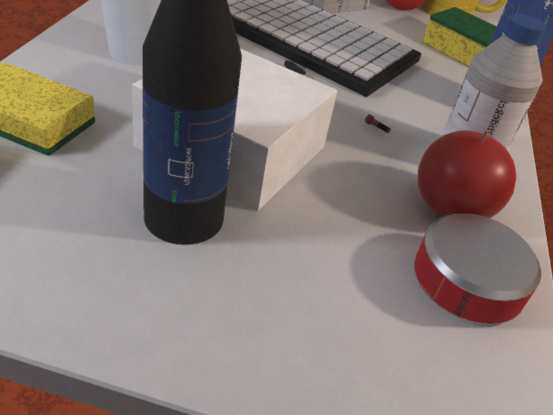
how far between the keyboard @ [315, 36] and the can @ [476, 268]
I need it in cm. Around 38.7 centimetres.
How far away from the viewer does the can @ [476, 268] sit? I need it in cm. Around 39.8 centimetres.
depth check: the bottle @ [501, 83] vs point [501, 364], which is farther The bottle @ [501, 83].
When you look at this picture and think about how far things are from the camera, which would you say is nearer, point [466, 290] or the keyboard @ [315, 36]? Point [466, 290].
